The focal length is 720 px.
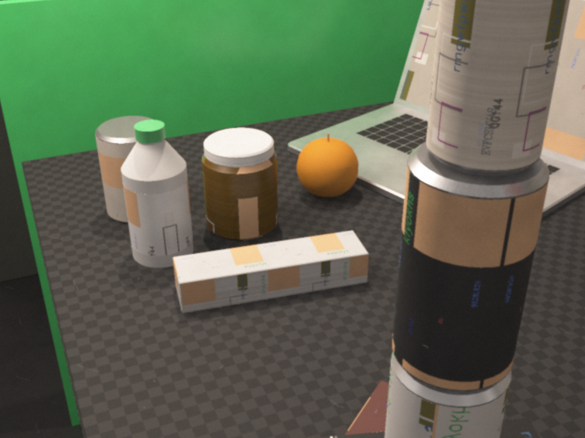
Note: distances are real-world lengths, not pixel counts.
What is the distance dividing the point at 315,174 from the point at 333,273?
178 millimetres

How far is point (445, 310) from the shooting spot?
1.144 ft

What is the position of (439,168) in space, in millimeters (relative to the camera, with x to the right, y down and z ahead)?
(67, -23, 330)

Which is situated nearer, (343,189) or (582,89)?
(343,189)

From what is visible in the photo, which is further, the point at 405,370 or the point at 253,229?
the point at 253,229

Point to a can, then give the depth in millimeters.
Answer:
(463, 270), 335 millimeters

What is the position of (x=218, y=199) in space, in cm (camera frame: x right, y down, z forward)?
(-8.1, -2.1, 79.0)

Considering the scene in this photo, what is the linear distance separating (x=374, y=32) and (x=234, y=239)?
59.7 centimetres

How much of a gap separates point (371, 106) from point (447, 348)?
85.3 centimetres

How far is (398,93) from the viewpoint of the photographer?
114.9cm

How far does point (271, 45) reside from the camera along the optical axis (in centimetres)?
118.7

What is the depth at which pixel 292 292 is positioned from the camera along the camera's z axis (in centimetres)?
72.3

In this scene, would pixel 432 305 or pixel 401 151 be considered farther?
pixel 401 151

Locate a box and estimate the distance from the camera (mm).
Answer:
(269, 270), 703 mm

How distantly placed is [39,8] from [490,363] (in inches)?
34.83

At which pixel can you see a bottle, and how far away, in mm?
(156, 198), 728 mm

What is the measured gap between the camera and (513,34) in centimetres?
28.7

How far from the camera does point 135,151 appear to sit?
0.725 m

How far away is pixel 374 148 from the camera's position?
3.291 feet

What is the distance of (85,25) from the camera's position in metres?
1.058

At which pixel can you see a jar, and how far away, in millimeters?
[240, 183], 773 millimeters
